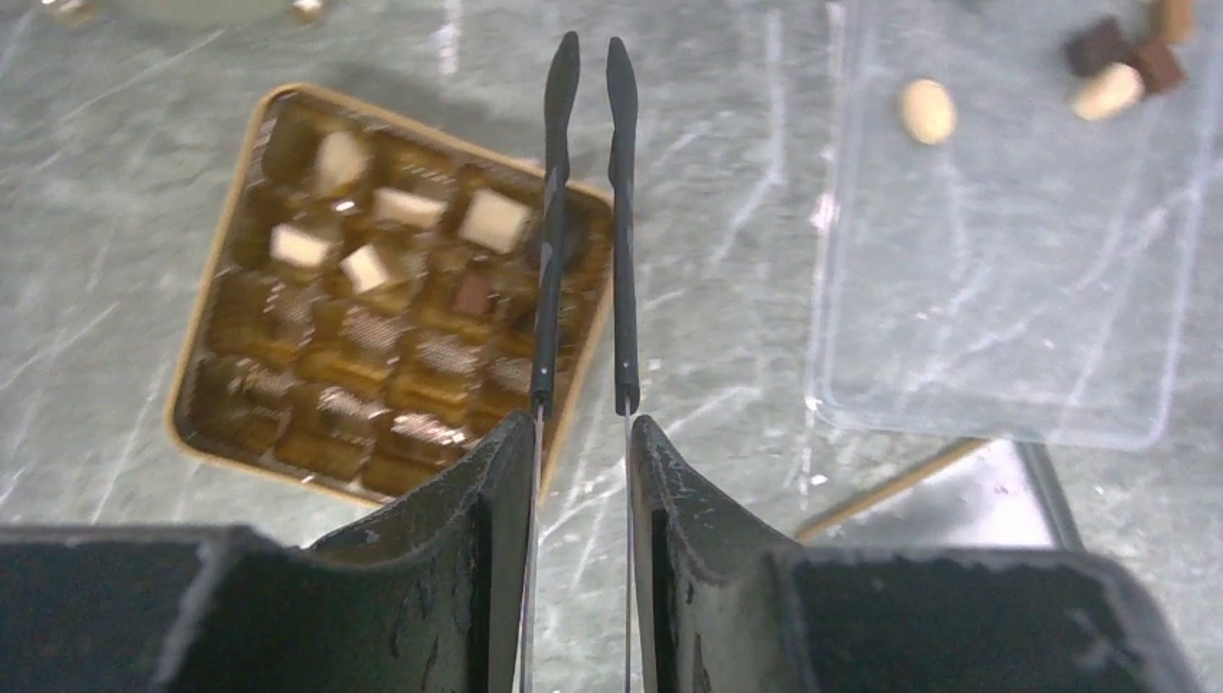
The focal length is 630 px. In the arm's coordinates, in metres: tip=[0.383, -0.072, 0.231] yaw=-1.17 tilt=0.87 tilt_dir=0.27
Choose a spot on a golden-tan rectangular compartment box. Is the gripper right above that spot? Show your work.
Golden-tan rectangular compartment box: at (345, 386)
Spot straight below the gripper: (543, 368)
Gap right in the picture ≈ -0.098 m
Gap up in the picture ≈ -0.006 m
Picture right, in the arm's axes = (cos(yaw), sin(yaw)) = (cos(-1.17), sin(-1.17)) = (0.390, -0.921)
Picture up, in the arm's axes = (-sin(yaw), cos(yaw)) = (0.921, 0.390)
Move = gap right × picture right + gap up × picture up = -0.098 × (0.390, -0.921) + (-0.006) × (0.921, 0.390) = (-0.044, 0.088) m
New position = tip + move = (0.383, -0.072) + (-0.044, 0.088) = (0.339, 0.016) m
Distance to move = √((-0.044)² + 0.088²) = 0.098 m
Lined up (within 0.02 m)? 0.098 ≥ 0.02, so no
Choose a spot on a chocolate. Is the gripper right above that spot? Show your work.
Chocolate: at (1098, 46)
Spot straight below the gripper: (543, 368)
Gap right in the picture ≈ 0.329 m
Gap up in the picture ≈ 0.196 m
Picture right, in the arm's axes = (cos(yaw), sin(yaw)) = (cos(-1.17), sin(-1.17)) = (0.390, -0.921)
Picture up, in the arm's axes = (-sin(yaw), cos(yaw)) = (0.921, 0.390)
Move = gap right × picture right + gap up × picture up = 0.329 × (0.390, -0.921) + 0.196 × (0.921, 0.390) = (0.309, -0.227) m
New position = tip + move = (0.383, -0.072) + (0.309, -0.227) = (0.692, -0.299) m
Distance to move = √(0.309² + (-0.227)²) = 0.383 m
Lined up (within 0.02 m)? 0.383 ≥ 0.02, so no
